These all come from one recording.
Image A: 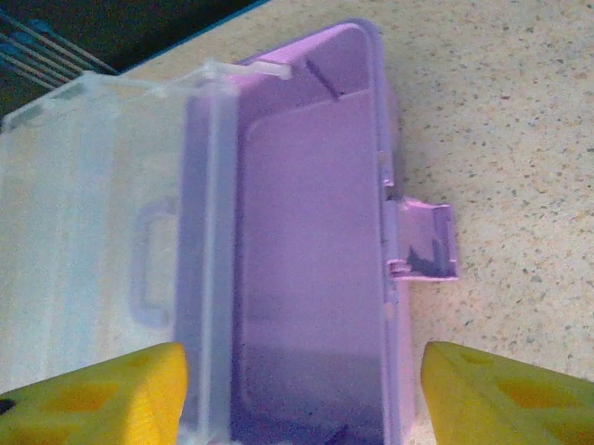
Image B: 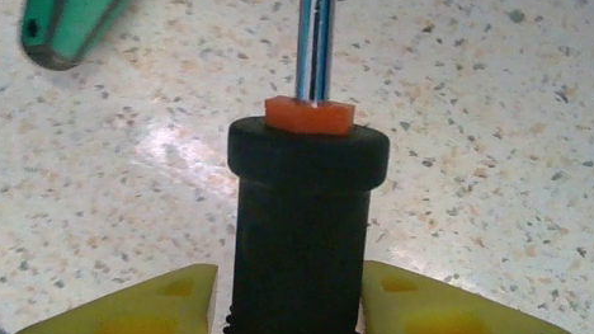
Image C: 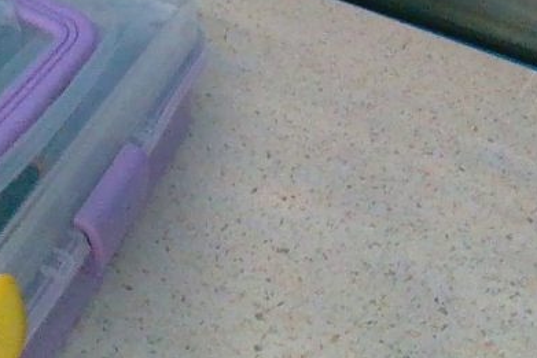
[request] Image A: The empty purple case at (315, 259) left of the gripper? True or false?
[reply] false
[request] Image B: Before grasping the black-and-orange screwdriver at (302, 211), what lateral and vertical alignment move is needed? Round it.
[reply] Shift it 0cm to the right and 3cm up.
